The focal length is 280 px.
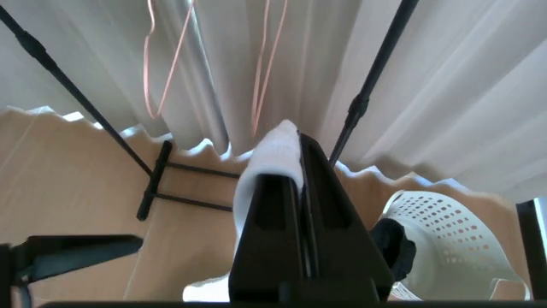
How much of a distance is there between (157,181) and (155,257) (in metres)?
0.354

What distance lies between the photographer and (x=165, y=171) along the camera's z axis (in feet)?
4.598

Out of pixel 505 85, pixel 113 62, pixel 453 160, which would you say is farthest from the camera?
pixel 453 160

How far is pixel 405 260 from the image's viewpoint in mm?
866

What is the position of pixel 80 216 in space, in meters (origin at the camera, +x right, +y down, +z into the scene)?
(-0.905, 0.292, 1.294)

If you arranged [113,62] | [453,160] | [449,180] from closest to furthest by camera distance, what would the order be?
1. [113,62]
2. [453,160]
3. [449,180]

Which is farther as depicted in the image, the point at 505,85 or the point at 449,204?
the point at 449,204

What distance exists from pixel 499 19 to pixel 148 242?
55.43 inches

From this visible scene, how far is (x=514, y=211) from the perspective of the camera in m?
1.319

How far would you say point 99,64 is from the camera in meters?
0.966

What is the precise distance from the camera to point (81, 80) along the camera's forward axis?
1.114 m

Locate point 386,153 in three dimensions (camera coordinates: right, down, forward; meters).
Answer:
(0.504, -0.005, 1.232)

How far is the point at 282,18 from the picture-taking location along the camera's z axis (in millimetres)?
654

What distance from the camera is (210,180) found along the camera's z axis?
138.3 cm

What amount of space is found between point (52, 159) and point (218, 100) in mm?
1076

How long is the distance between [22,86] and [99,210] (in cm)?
68.9

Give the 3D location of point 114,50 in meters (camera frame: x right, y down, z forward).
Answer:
(-0.514, -0.337, 0.895)

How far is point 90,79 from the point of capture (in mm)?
1112

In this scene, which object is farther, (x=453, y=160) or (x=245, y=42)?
(x=453, y=160)

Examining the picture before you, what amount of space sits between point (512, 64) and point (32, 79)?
5.621ft

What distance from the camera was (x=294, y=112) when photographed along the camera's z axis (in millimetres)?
1090

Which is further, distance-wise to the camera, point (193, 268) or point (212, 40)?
point (193, 268)

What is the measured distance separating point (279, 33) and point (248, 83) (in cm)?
27.7
